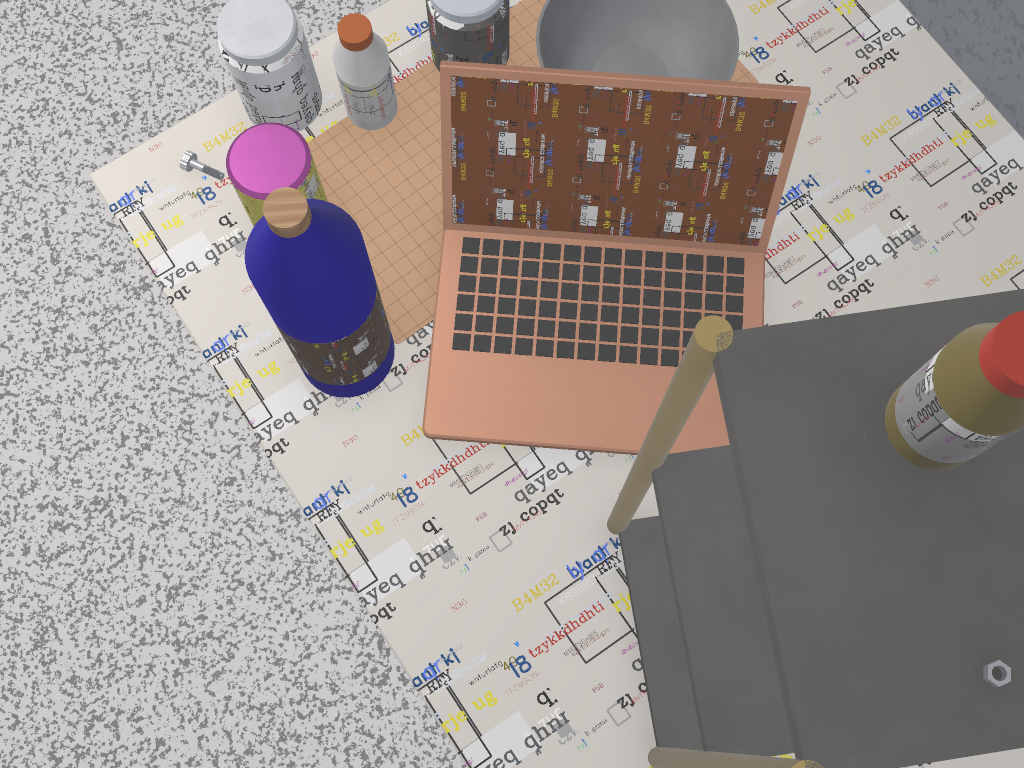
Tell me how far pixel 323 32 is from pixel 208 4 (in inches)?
7.82

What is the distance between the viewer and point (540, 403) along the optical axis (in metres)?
1.062

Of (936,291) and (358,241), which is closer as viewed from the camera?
(358,241)

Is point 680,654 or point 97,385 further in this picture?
point 97,385

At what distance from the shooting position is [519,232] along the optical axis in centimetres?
110.6

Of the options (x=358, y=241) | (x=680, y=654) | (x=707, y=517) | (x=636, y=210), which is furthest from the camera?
(x=636, y=210)

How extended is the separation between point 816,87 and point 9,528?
4.125ft

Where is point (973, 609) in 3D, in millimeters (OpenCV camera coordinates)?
(199, 97, 510)

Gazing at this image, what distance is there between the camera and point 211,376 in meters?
1.765

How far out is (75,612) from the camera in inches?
65.61

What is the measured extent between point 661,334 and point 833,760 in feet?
2.041

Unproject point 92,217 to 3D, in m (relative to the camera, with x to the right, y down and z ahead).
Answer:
(-0.652, -0.259, 1.838)

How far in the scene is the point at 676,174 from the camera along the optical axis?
3.400ft

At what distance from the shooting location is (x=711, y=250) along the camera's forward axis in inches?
43.49

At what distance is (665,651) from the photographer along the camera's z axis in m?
0.999

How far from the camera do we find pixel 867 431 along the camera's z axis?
0.533 meters

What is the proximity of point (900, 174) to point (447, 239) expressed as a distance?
1.449ft
